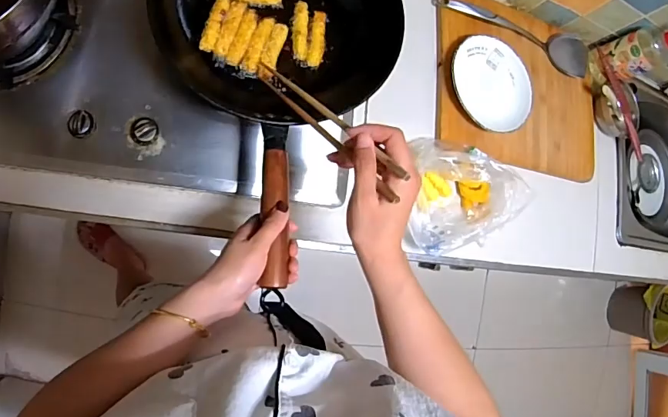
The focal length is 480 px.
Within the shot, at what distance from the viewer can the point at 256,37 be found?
60.5 cm

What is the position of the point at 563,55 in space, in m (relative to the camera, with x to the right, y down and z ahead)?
(0.478, -0.302, 0.846)

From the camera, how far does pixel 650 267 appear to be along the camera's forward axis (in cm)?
96.2

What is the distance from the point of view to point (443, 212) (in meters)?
0.75

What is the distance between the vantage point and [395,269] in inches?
17.09

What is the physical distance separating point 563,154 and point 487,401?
1.988 ft

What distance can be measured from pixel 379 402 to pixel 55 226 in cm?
153.9

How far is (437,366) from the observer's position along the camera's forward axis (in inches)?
16.14

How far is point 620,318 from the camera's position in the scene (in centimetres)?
177.1

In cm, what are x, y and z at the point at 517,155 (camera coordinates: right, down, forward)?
(32.9, -9.2, 79.4)

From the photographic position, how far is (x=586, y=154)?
2.853ft

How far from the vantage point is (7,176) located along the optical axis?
55.8 centimetres

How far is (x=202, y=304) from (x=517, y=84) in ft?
2.18

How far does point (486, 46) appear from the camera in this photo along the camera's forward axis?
2.540 ft

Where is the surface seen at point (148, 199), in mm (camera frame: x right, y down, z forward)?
(-253, -13, 615)
